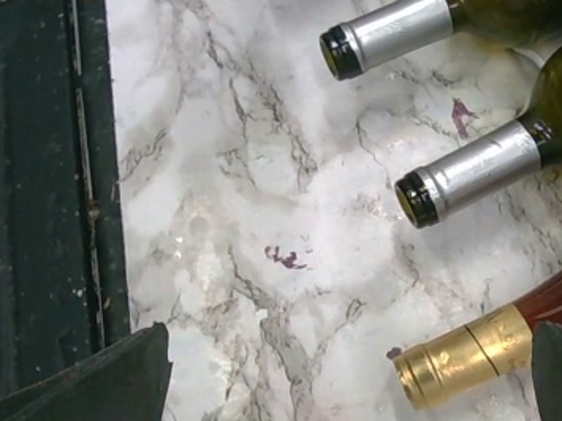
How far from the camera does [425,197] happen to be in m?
0.29

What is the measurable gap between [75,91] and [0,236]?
105 millimetres

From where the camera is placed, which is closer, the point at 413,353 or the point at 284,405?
the point at 413,353

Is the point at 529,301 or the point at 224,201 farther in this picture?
the point at 224,201

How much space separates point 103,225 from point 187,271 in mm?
63

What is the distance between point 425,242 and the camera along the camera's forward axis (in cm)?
33.8

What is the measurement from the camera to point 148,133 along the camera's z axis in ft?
1.32

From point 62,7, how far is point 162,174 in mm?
154

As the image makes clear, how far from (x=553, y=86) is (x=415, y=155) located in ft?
0.29

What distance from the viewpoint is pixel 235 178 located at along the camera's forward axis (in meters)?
0.38

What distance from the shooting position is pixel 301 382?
32.2cm

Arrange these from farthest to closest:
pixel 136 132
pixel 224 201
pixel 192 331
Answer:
pixel 136 132 > pixel 224 201 > pixel 192 331

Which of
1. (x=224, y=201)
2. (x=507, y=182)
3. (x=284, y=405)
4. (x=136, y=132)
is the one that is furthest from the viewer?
(x=136, y=132)

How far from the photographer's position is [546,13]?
322 millimetres

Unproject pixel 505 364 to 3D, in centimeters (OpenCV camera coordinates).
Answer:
(10.1, 6.9, 26.5)

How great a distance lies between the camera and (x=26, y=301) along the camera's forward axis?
372 mm

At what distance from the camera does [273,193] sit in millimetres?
369

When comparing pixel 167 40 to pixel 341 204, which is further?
pixel 167 40

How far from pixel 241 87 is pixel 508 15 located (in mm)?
166

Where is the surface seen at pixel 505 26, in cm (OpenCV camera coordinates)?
(12.2, -10.0, 33.1)

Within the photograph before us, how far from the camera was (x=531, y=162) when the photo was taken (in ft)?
0.95

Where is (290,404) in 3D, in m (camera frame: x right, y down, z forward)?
(0.005, 0.101, 0.319)

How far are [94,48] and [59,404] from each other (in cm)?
37.3
